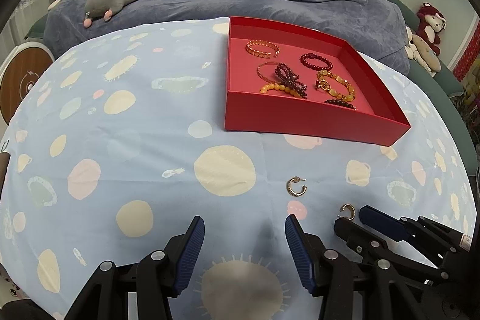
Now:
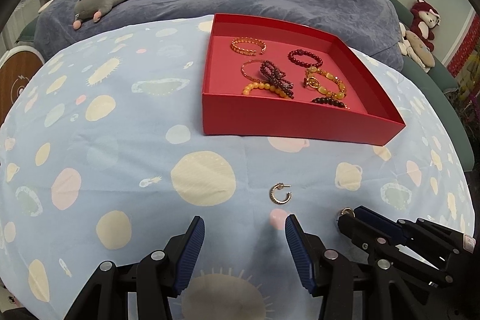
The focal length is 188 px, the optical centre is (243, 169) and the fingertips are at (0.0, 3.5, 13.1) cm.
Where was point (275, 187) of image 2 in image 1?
[291, 180]
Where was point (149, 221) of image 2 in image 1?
[172, 210]
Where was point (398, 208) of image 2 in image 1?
[403, 204]
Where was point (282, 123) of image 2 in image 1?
[298, 121]
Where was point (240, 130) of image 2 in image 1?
[259, 127]
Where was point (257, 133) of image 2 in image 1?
[274, 130]
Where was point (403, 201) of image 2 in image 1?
[408, 199]
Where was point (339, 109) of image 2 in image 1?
[348, 110]
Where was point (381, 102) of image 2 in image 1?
[388, 105]
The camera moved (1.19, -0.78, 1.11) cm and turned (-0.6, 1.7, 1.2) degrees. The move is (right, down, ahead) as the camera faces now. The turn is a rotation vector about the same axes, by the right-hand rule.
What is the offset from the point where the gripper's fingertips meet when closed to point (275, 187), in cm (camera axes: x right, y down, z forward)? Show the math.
Same point in image 1: (291, 180)
Lens distortion: too large to triangulate
Depth ≈ 15.7 cm
Right of the camera = (x − centre x) × depth ÷ focal length = (275 − 243) × 15.7 ÷ 188 = 2.7 cm
Down from the camera = (y − centre y) × depth ÷ focal length = (187 − 169) × 15.7 ÷ 188 = 1.5 cm
Offset = (right, down, depth) − fingertips = (2.7, 1.5, 15.7) − (0.0, 3.5, 13.1) = (2.7, -2.0, 2.6) cm
Between the fingers? no
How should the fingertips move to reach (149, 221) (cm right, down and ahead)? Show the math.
Same point in image 1: (172, 210)
Lens distortion: too large to triangulate
Depth ≈ 12.9 cm
Right of the camera ≈ -7.3 cm
Down from the camera ≈ 4.0 cm
Offset = (right, down, depth) − fingertips = (-7.3, 4.0, 12.9) − (0.0, 3.5, 13.1) = (-7.3, 0.5, -0.2) cm
Between the fingers? no
